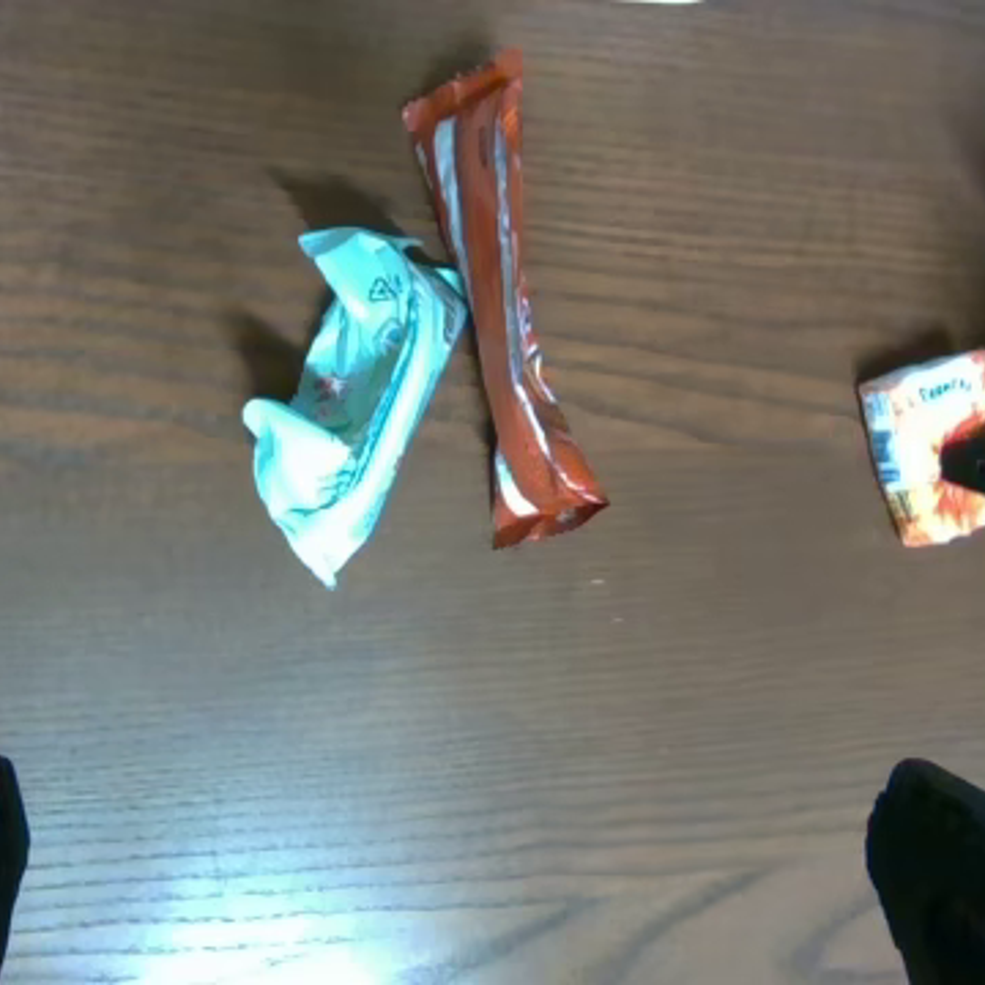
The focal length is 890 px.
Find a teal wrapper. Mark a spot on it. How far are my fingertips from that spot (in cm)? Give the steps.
Where the fingertips would meet: pixel (433, 809), depth ≈ 9.5 cm
Teal wrapper: pixel (335, 436), depth ≈ 28.6 cm
Forward = object depth − fingertip depth = 28.6 − 9.5 = 19.1 cm
Right of the fingertips ≈ -3.3 cm
Down from the fingertips ≈ -5.2 cm
Total distance = √(forward² + right² + down²) = √(19.1² + (-3.3)² + (-5.2)²) = 20.1 cm
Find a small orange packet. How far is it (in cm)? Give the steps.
Location: (463, 121)
Edges: (460, 76), (547, 533)
Size in the image = √((547 − 460)² + (533 − 76)²) = 465 px
Physical size ≈ 17.2 cm
Depth = focal length × physical size / size in the image = 890 × 17.2 / 465 = 32.9 cm
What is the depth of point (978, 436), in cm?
37.4
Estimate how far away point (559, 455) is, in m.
0.327
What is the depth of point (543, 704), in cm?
35.2
